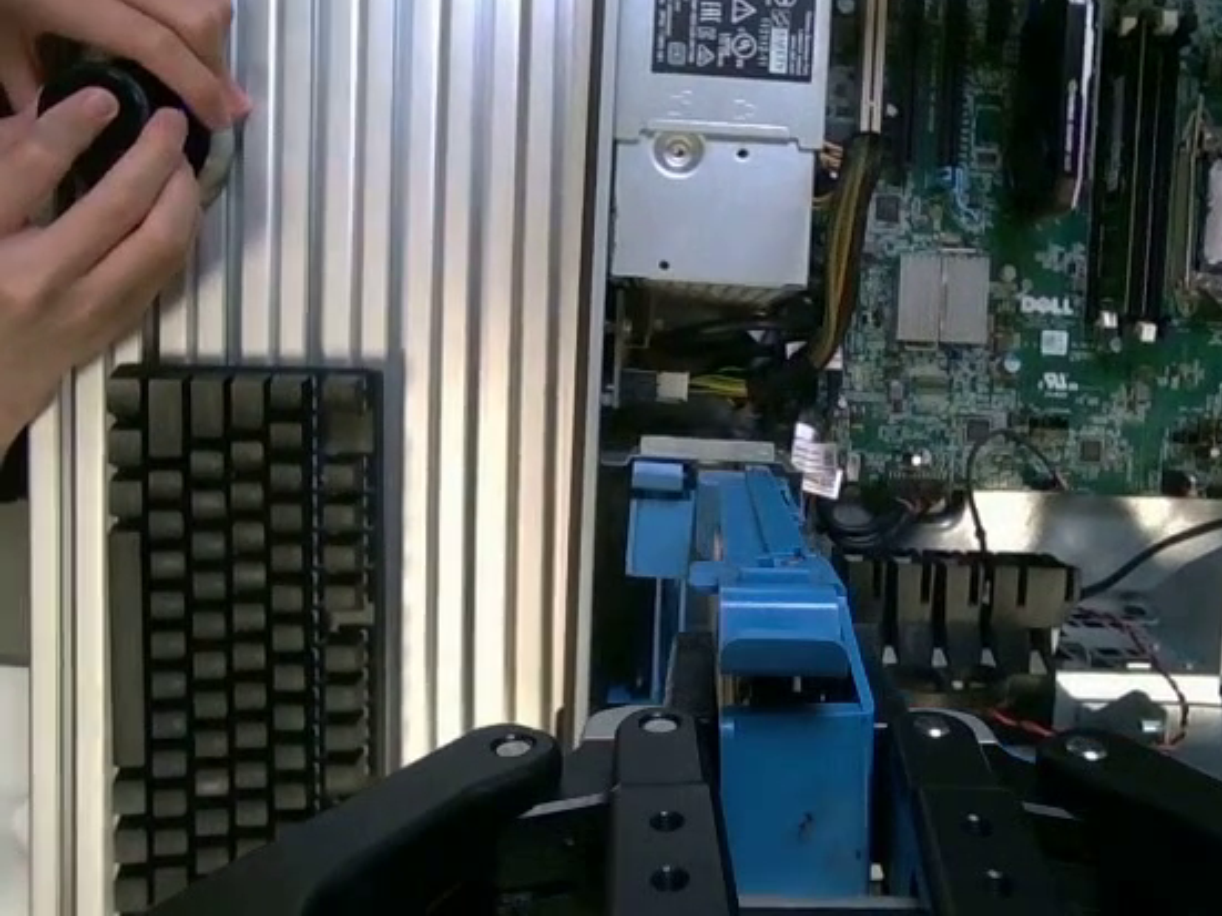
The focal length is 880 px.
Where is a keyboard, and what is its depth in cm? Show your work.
Pixel: (245, 489)
Edges: (112, 640), (380, 637)
Apparent span = sqrt((380 - 112)^2 + (640 - 637)^2) = 268 px
Actual span ≈ 12.3 cm
Distance = focal length * actual span / apparent span = 880 * 12.3 / 268 = 40.4 cm
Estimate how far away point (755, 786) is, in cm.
11.3
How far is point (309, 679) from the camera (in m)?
0.42
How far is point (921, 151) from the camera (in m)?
0.43
